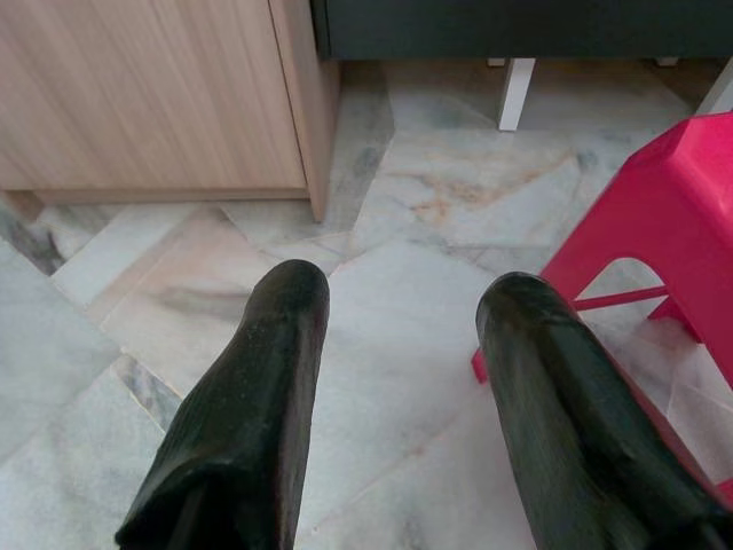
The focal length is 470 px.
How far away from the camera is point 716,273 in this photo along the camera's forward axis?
0.907ft

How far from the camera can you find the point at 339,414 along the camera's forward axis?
67.1cm

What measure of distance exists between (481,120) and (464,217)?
0.283m

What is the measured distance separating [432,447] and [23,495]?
55.9 cm

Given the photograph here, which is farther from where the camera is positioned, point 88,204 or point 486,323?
point 88,204

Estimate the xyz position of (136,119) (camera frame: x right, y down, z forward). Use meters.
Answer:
(-0.352, -0.237, 0.688)

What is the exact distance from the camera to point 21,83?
2.112 feet

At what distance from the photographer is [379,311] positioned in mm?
763

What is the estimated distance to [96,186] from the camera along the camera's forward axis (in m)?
0.808

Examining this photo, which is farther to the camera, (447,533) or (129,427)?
(129,427)

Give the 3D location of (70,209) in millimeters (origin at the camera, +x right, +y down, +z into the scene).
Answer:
(-596, -137, 910)

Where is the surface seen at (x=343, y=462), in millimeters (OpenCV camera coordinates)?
(-41, 251, 636)

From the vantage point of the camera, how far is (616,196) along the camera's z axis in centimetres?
35.8

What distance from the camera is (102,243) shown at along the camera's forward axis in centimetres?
85.8

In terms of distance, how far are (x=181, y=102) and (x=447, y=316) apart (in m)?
0.513

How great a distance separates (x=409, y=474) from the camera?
62.4 centimetres

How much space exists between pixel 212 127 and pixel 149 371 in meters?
0.386

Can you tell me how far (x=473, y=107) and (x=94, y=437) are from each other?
0.955m

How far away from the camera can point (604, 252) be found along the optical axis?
38.4cm

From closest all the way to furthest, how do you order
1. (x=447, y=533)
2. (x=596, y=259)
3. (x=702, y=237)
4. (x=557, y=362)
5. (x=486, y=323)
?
1. (x=557, y=362)
2. (x=486, y=323)
3. (x=702, y=237)
4. (x=596, y=259)
5. (x=447, y=533)

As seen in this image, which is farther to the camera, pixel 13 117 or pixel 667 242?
pixel 13 117

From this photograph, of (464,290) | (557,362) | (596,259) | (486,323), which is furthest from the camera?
(464,290)

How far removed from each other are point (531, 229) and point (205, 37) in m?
0.608
